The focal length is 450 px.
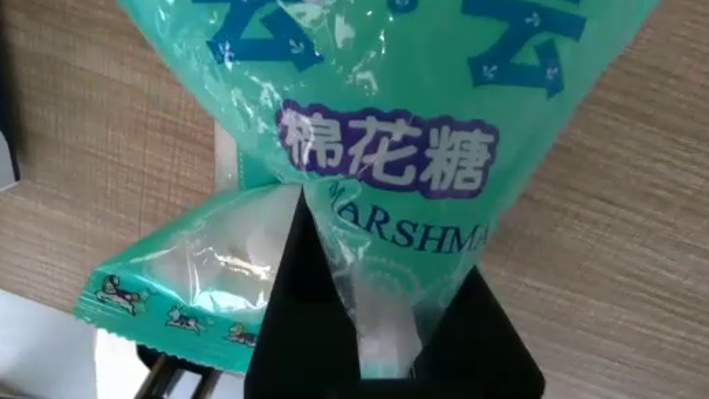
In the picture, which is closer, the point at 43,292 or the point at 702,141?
the point at 702,141

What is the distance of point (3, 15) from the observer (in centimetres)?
13.6

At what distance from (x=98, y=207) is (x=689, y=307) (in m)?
0.215

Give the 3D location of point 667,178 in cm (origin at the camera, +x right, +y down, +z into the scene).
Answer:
(9.2, -0.6, 13.8)

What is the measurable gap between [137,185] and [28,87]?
0.165 ft

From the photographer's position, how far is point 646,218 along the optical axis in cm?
14.5

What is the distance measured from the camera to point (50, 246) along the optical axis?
7.10 inches

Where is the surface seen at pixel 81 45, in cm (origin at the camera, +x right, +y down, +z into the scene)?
(-8.9, -5.0, 13.8)

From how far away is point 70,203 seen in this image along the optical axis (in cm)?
16.8

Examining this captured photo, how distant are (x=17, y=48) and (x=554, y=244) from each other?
0.192m

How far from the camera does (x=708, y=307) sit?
0.517 feet

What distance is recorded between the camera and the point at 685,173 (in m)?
0.137

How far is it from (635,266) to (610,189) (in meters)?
0.031

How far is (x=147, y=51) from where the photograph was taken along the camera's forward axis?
0.451ft

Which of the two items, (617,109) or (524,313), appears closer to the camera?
(617,109)

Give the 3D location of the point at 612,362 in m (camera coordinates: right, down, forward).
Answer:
(0.095, 0.060, 0.173)

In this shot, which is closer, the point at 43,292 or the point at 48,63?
the point at 48,63

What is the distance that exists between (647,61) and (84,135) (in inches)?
7.02

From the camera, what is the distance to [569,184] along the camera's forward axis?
142 mm

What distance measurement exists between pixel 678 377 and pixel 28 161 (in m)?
0.256

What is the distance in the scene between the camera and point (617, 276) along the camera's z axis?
0.511 feet
